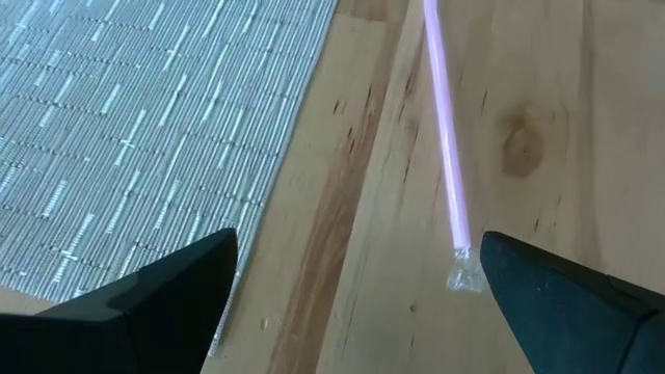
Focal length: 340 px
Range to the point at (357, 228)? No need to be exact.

147 millimetres.

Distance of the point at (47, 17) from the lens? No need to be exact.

200 millimetres.

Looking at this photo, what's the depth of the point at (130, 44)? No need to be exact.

189 millimetres.

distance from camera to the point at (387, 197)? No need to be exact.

150 millimetres.

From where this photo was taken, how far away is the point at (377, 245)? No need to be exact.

144 millimetres.

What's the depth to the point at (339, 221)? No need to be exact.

148 millimetres.

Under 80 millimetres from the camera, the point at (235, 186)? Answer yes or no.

No.

